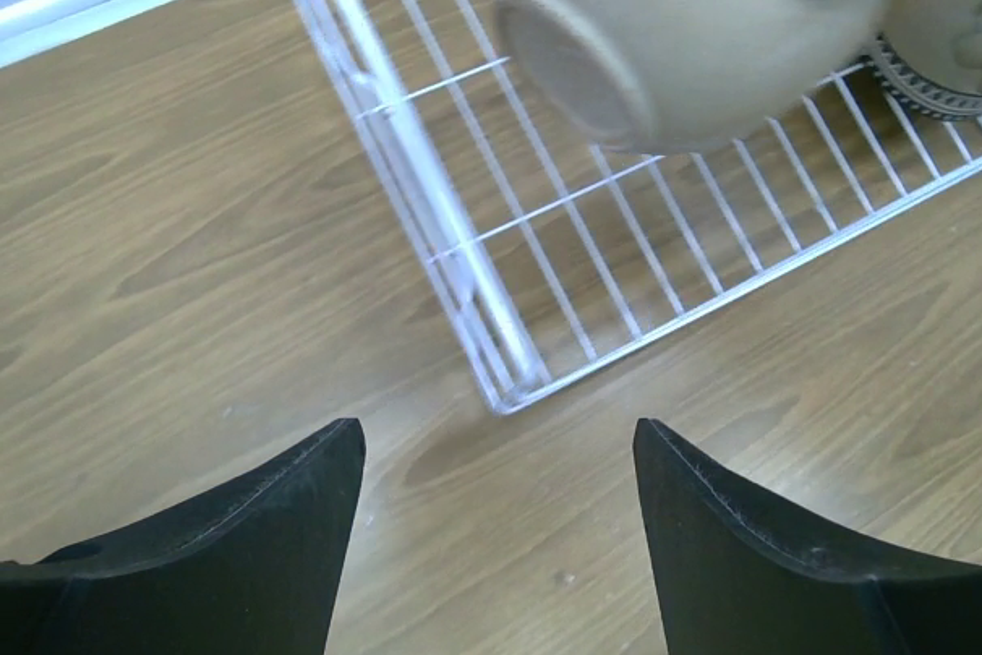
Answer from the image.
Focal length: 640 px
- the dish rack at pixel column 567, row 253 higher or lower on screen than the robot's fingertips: higher
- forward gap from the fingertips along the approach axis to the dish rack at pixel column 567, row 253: 0.207 meters
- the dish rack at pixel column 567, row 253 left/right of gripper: right
